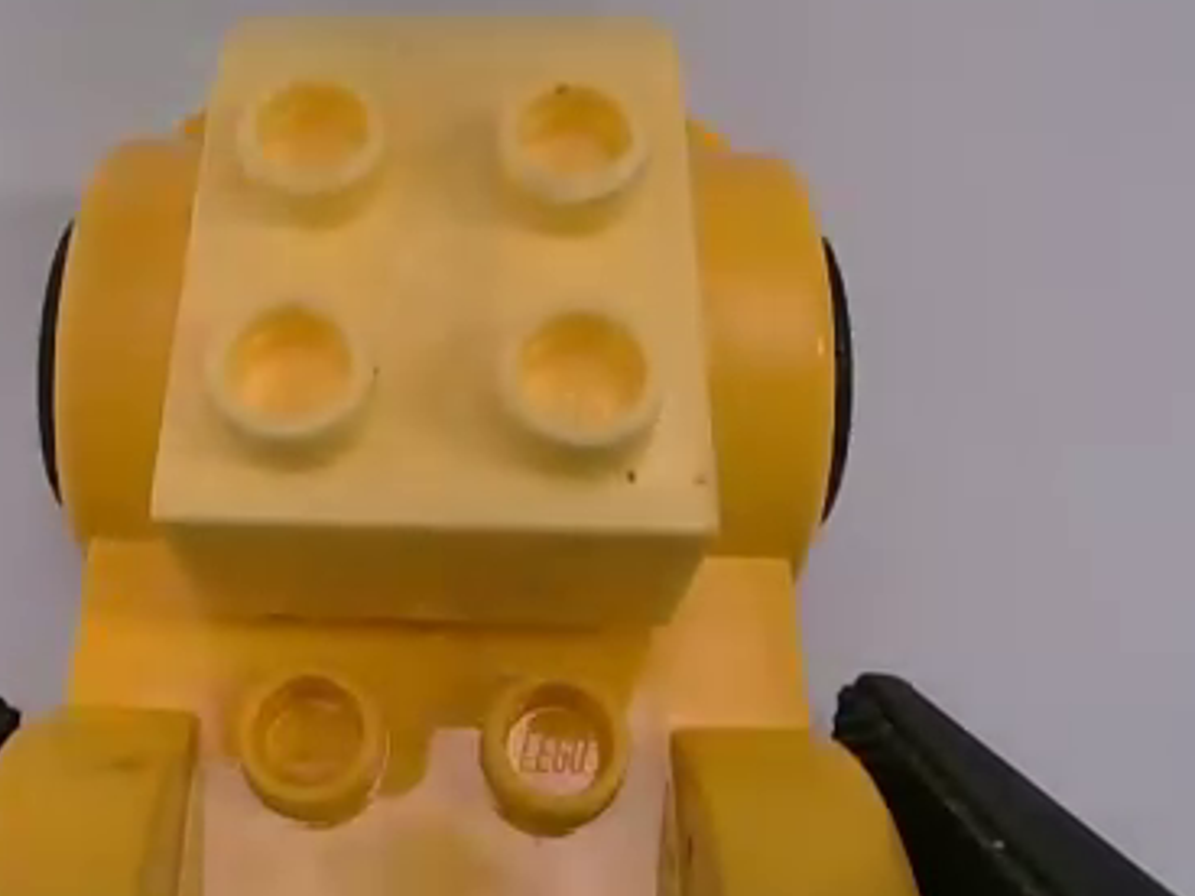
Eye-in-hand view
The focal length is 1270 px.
Q: Quick check: width of the pale yellow block at pixel column 427, row 254?
A: That'd be about 0.032 metres.
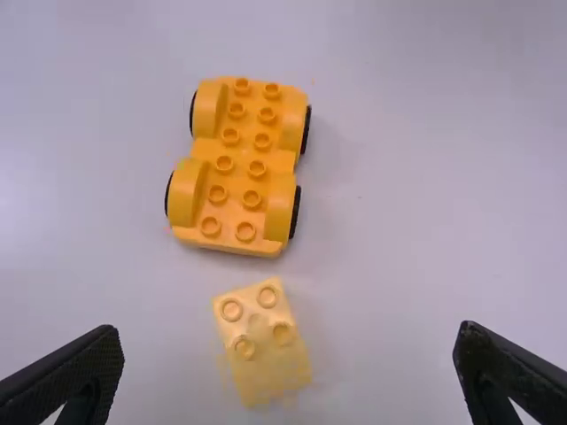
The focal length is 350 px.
Q: Quick check: width of the pale block at pixel column 260, row 342?
A: That'd be about 0.032 metres.
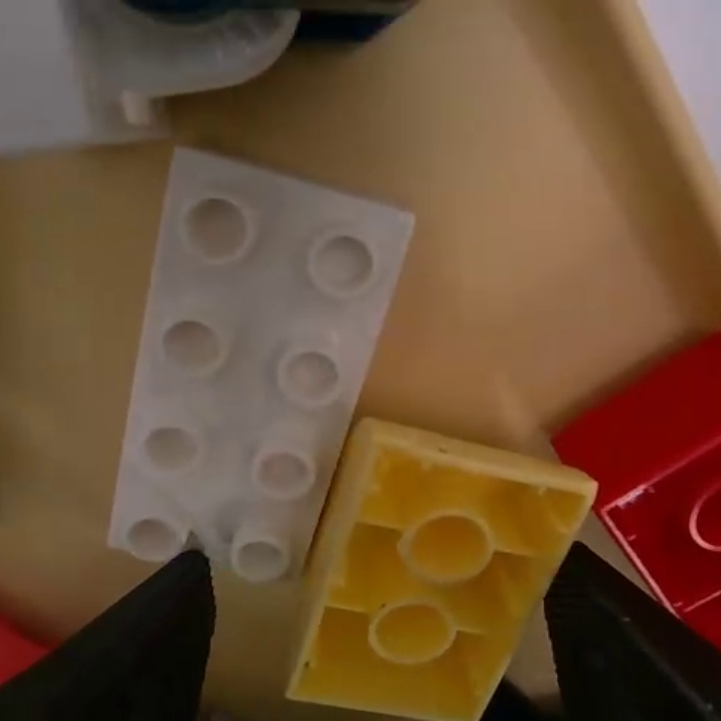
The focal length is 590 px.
Q: Quick check: width of the white block at pixel column 247, row 353?
A: That'd be about 0.031 metres.
